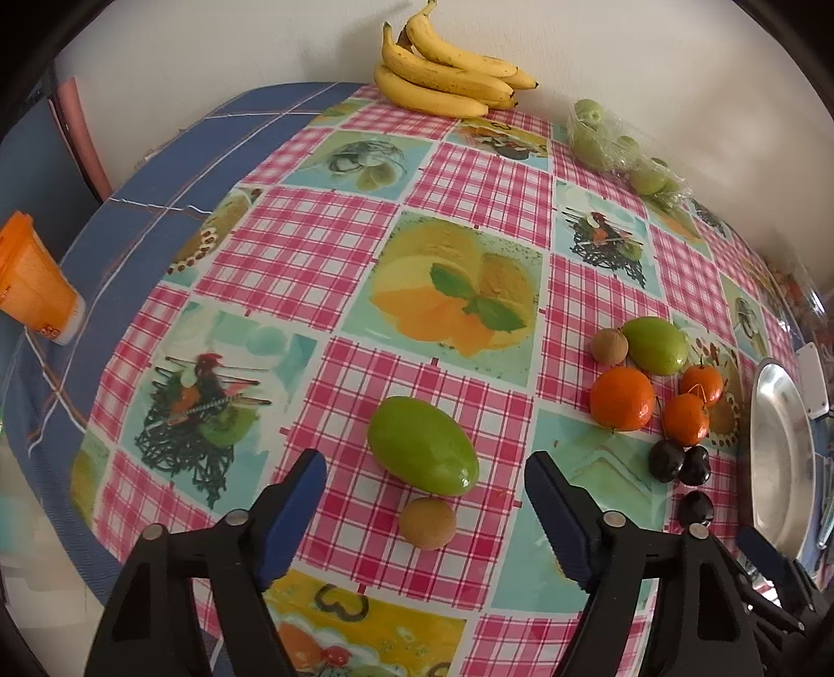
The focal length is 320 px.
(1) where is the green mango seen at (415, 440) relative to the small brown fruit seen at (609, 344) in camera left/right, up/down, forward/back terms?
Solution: Left by 11.8 centimeters, down by 4.4 centimeters and back by 4.3 centimeters
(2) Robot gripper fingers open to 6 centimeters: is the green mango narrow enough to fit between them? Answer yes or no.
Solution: Yes
